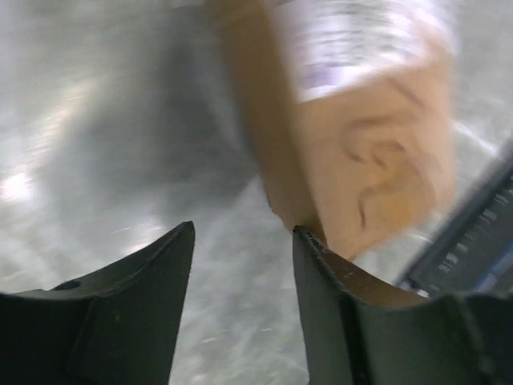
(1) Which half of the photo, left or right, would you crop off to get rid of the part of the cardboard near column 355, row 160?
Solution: Right
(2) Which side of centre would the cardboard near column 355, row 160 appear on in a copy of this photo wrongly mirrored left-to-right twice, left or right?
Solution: Right
